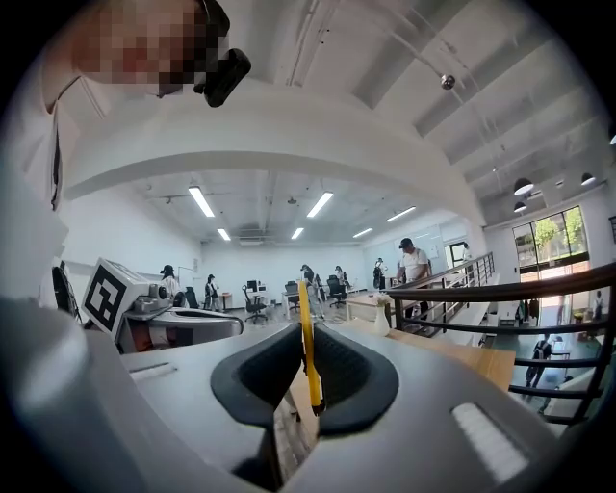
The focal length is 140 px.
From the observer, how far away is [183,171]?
0.931 metres

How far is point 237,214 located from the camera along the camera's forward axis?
14.242ft

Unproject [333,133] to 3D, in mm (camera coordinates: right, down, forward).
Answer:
(265, -1198, 1242)

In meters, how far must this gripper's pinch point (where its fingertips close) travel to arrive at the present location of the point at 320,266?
6.411

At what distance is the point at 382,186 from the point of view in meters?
1.558

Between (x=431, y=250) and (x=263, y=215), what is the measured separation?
5.889m

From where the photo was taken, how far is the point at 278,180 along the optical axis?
3.246m

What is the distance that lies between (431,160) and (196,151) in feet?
11.801

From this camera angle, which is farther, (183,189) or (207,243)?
(207,243)

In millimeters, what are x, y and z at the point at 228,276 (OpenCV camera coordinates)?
(-3238, 1072, 5524)

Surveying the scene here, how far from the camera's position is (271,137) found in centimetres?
101.0

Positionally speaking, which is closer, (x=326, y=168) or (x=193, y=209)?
(x=326, y=168)

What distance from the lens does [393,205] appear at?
5.043m

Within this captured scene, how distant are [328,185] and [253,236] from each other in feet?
12.032

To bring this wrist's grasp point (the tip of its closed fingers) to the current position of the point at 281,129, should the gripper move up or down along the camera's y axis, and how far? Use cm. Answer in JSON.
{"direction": "up", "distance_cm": 111.8}

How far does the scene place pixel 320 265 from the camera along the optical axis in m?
6.475

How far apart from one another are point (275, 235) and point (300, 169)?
494.1cm

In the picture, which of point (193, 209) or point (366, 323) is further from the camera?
point (193, 209)

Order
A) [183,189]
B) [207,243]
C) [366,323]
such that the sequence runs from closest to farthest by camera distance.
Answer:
1. [366,323]
2. [183,189]
3. [207,243]

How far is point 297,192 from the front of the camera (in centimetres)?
385.3

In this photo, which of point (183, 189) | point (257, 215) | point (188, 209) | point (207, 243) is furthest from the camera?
point (207, 243)

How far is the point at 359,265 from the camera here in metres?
6.484

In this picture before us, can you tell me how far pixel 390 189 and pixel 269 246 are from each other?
524.8 centimetres

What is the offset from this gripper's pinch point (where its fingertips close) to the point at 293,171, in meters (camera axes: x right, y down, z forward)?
(-0.123, -0.768, 1.116)

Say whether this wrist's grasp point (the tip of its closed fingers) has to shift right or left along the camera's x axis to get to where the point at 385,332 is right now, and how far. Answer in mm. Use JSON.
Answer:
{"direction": "right", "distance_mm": 520}

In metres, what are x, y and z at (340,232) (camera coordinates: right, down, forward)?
(1.447, -0.803, 6.323)

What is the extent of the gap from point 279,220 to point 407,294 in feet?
16.316
